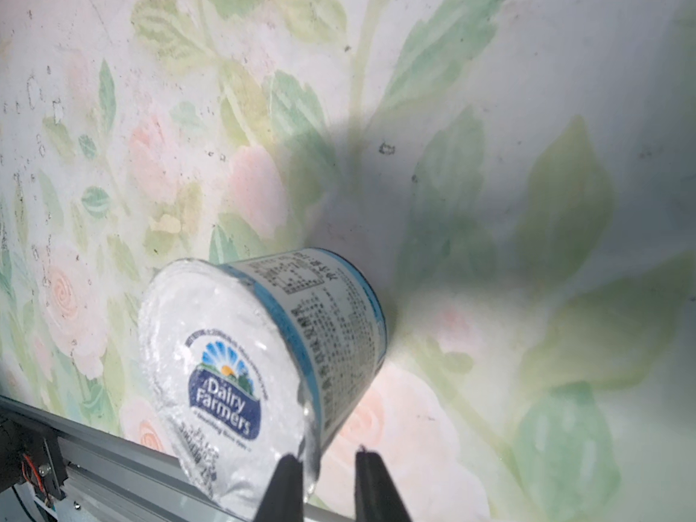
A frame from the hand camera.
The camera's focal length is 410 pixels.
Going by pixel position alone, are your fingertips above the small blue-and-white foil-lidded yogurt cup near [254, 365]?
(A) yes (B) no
B
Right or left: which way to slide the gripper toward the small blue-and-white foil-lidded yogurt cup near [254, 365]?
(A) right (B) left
B
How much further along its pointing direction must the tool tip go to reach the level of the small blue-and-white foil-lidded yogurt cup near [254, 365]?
18 millimetres
